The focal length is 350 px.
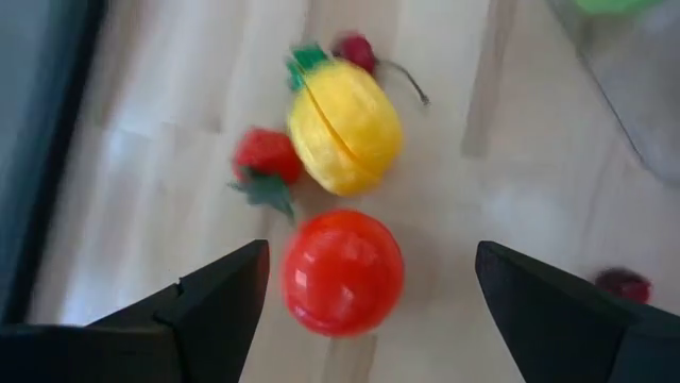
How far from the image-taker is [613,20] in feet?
0.54

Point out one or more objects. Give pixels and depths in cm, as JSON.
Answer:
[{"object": "yellow fruit", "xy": [345, 126], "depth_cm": 13.7}, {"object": "strawberry", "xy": [266, 157], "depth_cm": 16.2}, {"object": "cherry", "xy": [356, 50], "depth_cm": 17.2}, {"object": "round red fruit", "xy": [342, 272], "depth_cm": 12.9}]

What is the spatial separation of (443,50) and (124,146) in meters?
0.19

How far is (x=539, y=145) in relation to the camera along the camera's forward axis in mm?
164

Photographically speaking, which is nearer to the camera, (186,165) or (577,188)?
(577,188)

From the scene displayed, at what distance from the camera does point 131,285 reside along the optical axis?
19.7 cm

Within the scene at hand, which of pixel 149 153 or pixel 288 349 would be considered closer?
pixel 288 349

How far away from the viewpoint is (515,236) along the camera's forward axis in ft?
0.53

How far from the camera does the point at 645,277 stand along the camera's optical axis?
149 millimetres

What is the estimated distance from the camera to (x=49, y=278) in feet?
0.68

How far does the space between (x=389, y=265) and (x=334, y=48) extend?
114 millimetres

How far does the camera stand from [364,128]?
0.14 metres

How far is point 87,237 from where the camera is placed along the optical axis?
0.21 metres

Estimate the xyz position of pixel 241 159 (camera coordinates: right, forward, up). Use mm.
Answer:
(-48, 162, 17)

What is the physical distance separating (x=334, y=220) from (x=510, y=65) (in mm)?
119

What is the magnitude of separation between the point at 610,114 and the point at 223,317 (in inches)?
7.27

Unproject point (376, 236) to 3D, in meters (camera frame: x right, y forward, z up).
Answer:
(0.013, 0.137, -0.016)

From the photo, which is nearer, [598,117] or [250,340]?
[250,340]
